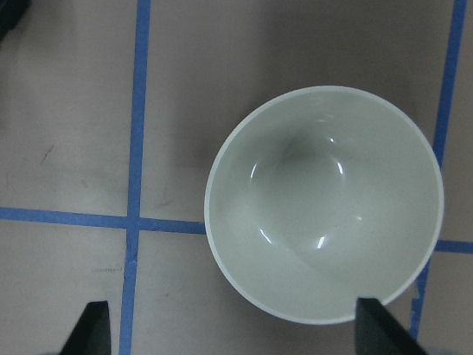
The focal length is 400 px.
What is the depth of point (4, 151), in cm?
27.3
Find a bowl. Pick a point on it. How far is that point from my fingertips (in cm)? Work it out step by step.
Where the fingertips would meet: at (229, 308), depth ≈ 16.0 cm
Bowl: at (325, 204), depth ≈ 28.1 cm
Forward = object depth - fingertip depth = 28.1 - 16.0 = 12.1 cm
Right of the fingertips ≈ 7.6 cm
Down from the fingertips ≈ -2.8 cm
Straight-line distance = √(forward² + right² + down²) = √(12.1² + 7.6² + (-2.8)²) = 14.6 cm
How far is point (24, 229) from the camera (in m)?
0.281
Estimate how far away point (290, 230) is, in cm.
28.4
